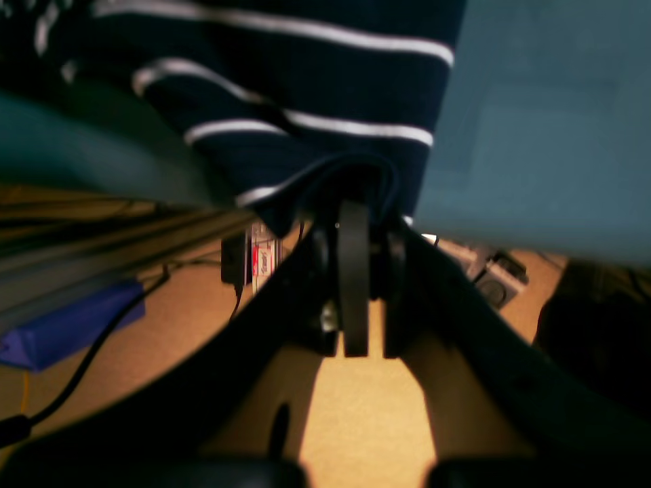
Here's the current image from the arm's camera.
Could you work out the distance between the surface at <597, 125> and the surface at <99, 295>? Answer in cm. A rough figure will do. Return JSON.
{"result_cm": 44}
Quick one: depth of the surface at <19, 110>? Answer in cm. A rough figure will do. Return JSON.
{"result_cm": 21}
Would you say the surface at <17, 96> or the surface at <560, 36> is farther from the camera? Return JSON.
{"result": "surface at <17, 96>"}
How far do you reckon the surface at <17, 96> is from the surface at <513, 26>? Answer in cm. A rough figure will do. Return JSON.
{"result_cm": 24}
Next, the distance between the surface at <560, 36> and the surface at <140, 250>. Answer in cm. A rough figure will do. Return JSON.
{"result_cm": 46}
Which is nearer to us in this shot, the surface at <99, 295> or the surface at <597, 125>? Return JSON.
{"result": "surface at <597, 125>"}
